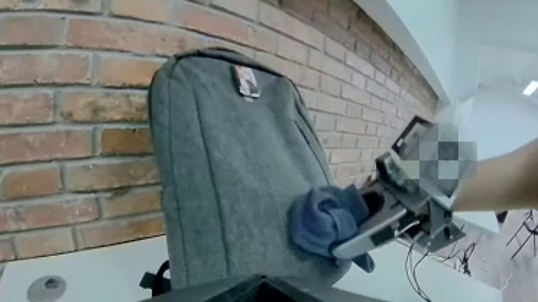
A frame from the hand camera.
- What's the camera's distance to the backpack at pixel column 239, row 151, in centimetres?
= 26.9
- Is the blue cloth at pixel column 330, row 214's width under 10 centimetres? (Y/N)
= Y
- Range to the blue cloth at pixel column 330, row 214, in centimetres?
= 24.4
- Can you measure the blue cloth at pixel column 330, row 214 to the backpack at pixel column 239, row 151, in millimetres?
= 134
